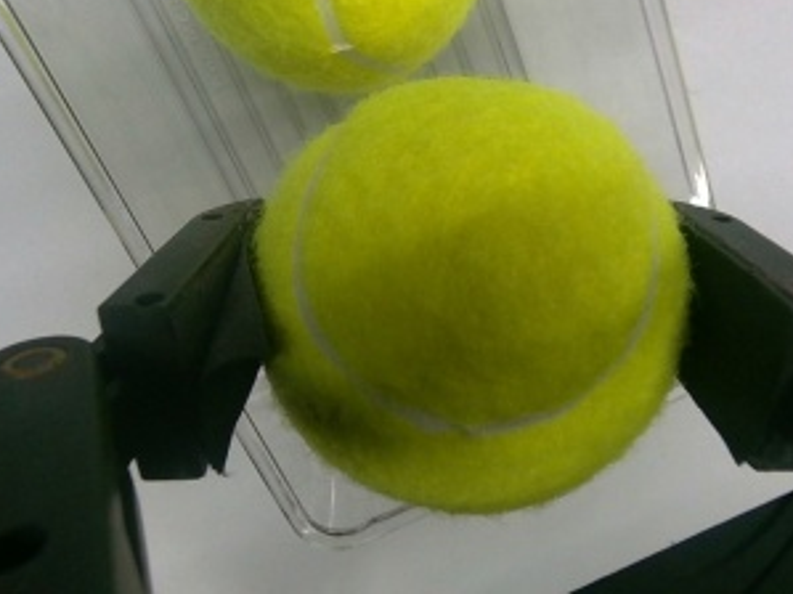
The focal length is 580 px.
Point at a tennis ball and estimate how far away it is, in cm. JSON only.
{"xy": [470, 263], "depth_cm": 7.0}
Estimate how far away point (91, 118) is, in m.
0.15
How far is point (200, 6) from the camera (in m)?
0.11
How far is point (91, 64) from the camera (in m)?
0.15
